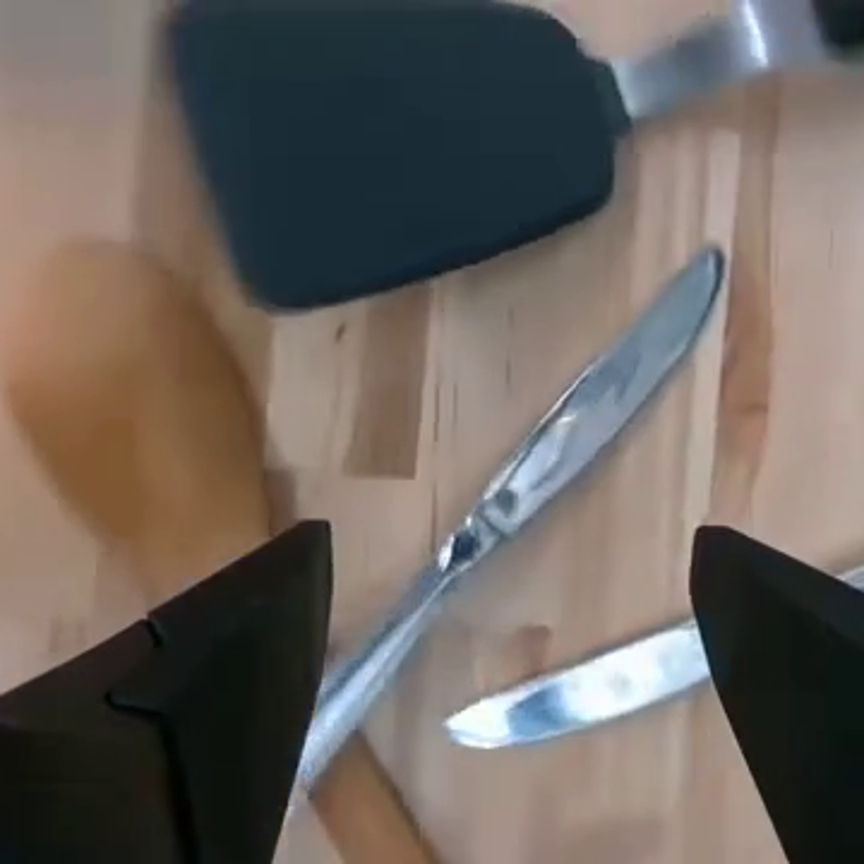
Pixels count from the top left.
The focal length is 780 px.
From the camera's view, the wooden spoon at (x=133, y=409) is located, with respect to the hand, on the left.
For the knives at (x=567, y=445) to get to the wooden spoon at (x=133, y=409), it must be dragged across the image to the left.
